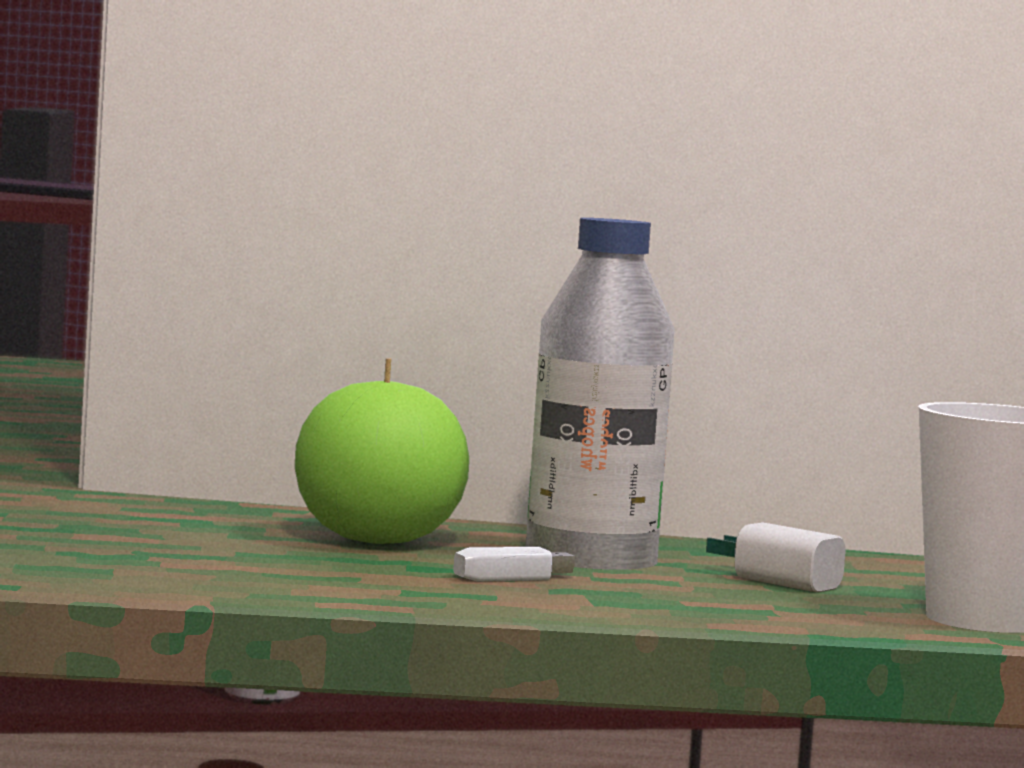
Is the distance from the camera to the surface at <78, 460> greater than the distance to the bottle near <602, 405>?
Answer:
yes
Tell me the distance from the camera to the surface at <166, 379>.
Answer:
1.24 m
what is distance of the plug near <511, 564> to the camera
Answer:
1.08 m
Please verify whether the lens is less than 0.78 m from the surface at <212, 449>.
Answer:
no
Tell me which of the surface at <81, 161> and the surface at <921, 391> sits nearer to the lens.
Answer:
the surface at <921, 391>
